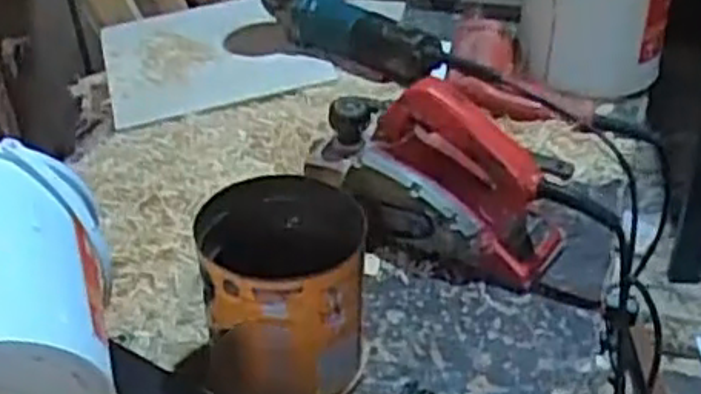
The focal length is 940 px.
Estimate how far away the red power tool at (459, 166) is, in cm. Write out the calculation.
Opposite edges: (403, 92), (547, 269)
Actual size parallel to the image plane ≈ 21.1 cm
Size in the image = √((547 − 403)² + (269 − 92)²) = 228 px
Depth = focal length × actual size ÷ size in the image = 940 × 21.1 ÷ 228 = 87.0 cm
